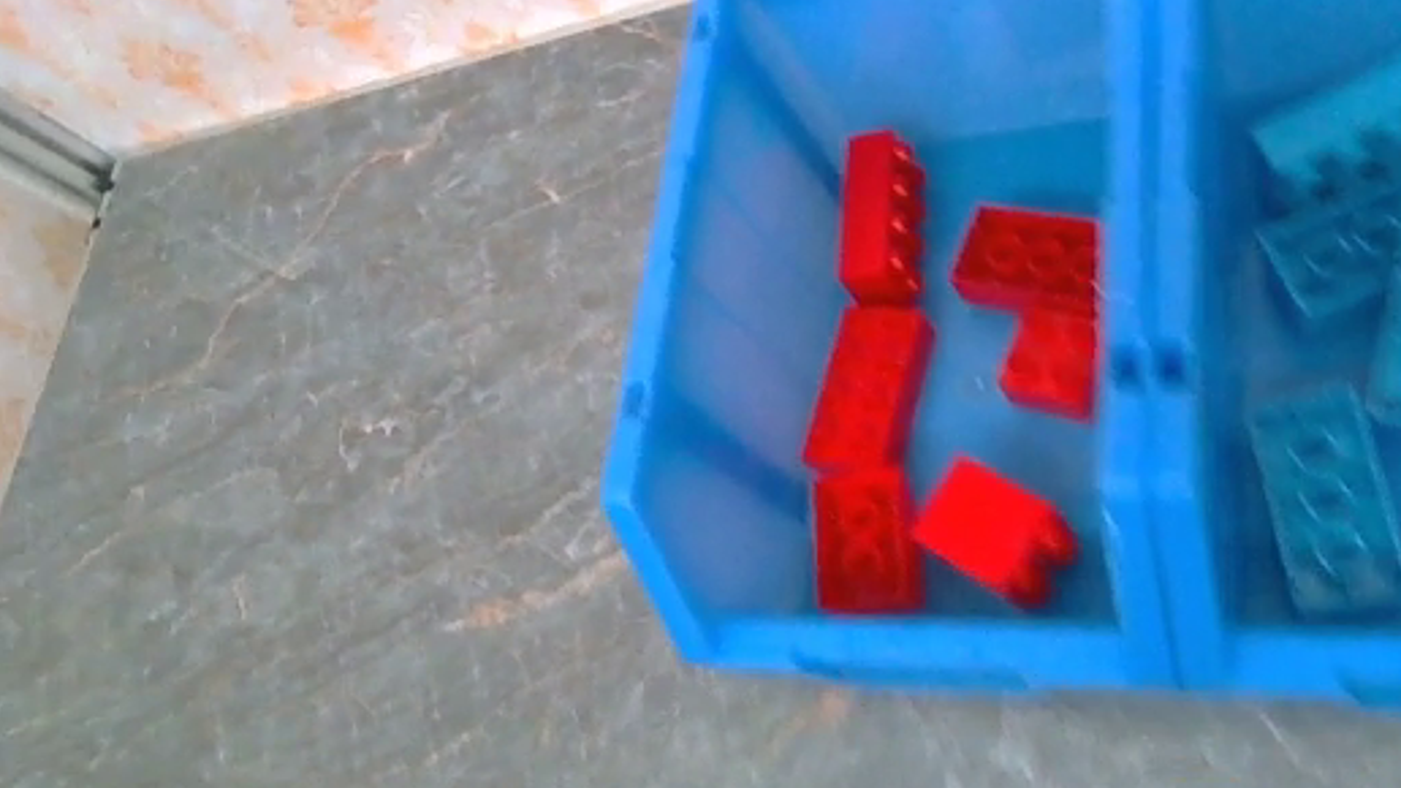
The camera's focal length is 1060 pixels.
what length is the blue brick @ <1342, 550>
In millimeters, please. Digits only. 66
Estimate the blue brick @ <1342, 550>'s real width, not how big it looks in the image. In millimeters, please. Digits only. 32
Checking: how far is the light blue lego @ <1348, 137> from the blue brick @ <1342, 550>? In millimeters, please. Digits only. 132
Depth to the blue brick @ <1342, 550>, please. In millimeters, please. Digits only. 305
